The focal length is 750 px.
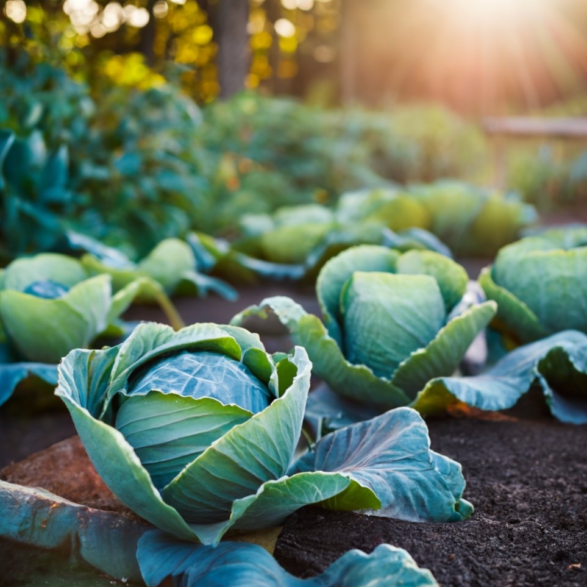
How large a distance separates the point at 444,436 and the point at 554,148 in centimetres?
701

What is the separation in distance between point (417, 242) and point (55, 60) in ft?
6.81

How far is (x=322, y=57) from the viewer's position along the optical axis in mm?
17984

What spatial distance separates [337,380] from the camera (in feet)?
6.52

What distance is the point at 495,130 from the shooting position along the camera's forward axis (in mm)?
8912

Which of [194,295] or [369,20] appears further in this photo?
[369,20]

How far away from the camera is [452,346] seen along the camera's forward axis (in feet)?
6.33

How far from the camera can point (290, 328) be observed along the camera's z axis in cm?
193

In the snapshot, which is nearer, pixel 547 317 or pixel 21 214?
pixel 547 317

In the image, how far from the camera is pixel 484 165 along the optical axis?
8012 millimetres

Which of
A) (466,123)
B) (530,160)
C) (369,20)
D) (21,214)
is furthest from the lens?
(369,20)

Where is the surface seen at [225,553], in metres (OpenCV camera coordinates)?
(-0.12, 0.45, 1.29)

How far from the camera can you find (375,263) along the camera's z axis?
2263mm

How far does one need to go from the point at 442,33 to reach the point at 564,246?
14.8 m

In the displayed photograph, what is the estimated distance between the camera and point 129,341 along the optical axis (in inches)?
55.6

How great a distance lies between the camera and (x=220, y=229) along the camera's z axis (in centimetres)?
504

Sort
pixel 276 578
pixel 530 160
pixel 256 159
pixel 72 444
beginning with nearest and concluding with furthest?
pixel 276 578 < pixel 72 444 < pixel 256 159 < pixel 530 160

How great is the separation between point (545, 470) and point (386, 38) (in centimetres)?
1575

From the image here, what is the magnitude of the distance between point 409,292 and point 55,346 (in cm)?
114

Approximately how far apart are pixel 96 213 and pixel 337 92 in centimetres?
1368

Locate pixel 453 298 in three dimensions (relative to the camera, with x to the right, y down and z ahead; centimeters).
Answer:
(46, 1, 215)

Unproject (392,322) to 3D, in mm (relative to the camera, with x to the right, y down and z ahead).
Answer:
(265, 79, 2002)

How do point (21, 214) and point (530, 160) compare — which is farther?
point (530, 160)
